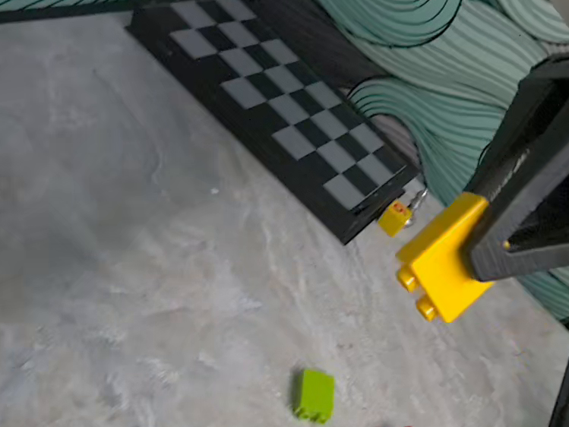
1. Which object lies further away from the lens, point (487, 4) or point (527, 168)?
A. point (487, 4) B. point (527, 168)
A
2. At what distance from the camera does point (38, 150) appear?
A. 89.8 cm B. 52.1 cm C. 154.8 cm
B
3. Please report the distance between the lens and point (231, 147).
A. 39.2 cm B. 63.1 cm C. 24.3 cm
B
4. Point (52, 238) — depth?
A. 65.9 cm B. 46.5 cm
B
